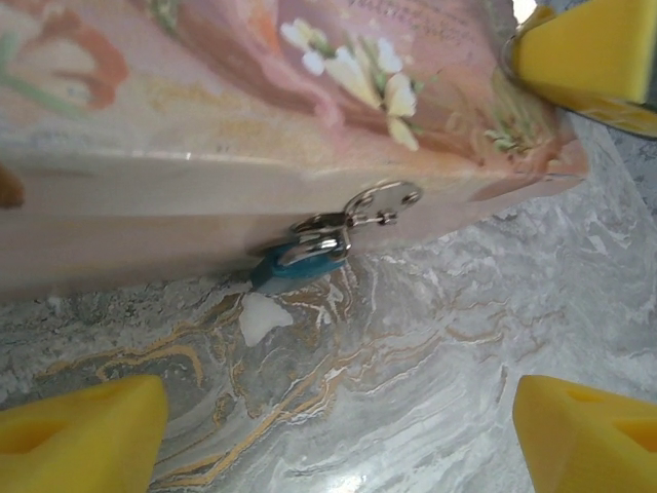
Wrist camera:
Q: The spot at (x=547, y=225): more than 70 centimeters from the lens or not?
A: No.
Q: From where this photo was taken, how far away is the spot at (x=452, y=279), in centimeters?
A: 22.5
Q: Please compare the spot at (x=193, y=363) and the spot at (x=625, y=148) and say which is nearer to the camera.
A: spot at (x=193, y=363)
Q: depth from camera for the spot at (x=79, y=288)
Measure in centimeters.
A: 11.0
